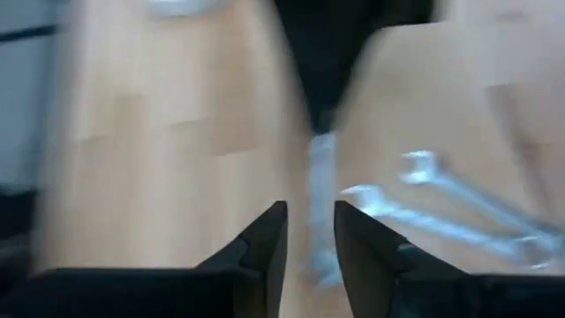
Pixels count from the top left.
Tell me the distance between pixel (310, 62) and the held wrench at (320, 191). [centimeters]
Just about 10.3 cm.
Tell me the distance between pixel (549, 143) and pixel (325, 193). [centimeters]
Just about 16.4 cm.
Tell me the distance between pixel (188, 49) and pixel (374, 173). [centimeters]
Just about 20.0 cm.
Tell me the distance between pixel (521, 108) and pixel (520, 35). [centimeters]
Just about 6.4 cm.
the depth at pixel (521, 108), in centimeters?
Somewhere near 21.1 cm.
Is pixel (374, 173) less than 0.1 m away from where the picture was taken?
No
